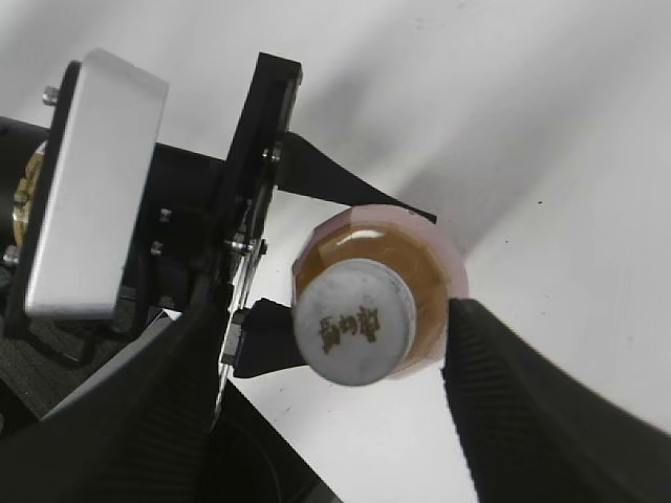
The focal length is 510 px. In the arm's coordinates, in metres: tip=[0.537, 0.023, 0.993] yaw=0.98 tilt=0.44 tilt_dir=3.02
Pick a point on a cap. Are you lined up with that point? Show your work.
Cap: at (354, 323)
Going straight down, the gripper lands at: (339, 331)
Error right in the picture ≈ 0.003 m
Error up in the picture ≈ 0.002 m
Picture right, in the arm's axes = (cos(yaw), sin(yaw)) = (cos(0.98), sin(0.98)) = (0.557, 0.830)
Picture up, in the arm's axes = (-sin(yaw), cos(yaw)) = (-0.830, 0.557)
Move = error right × picture right + error up × picture up = 0.003 × (0.557, 0.830) + 0.002 × (-0.830, 0.557) = (0.000, 0.004) m
Goal = tip + move = (0.537, 0.023) + (0.000, 0.004) = (0.537, 0.027) m
Length of the move = √(0.000² + 0.004²) = 0.004 m
Lined up (within 0.02 m)? 0.004 < 0.02, so yes
